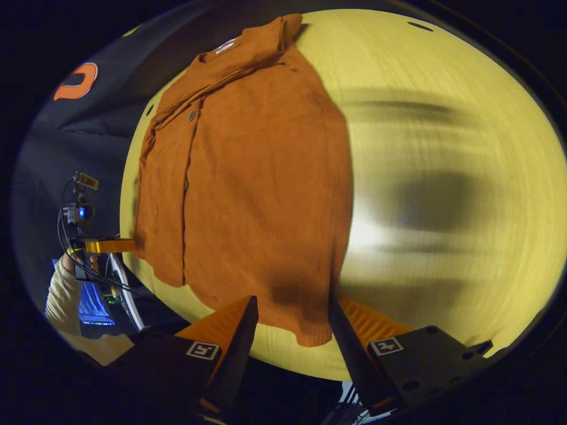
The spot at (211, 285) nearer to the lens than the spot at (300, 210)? no
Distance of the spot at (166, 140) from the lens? 11.6 inches
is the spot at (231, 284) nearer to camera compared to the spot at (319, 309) no
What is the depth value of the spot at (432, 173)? 4.2 inches
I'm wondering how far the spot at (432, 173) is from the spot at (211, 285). 10.1 inches
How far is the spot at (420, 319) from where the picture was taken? 3.9 inches
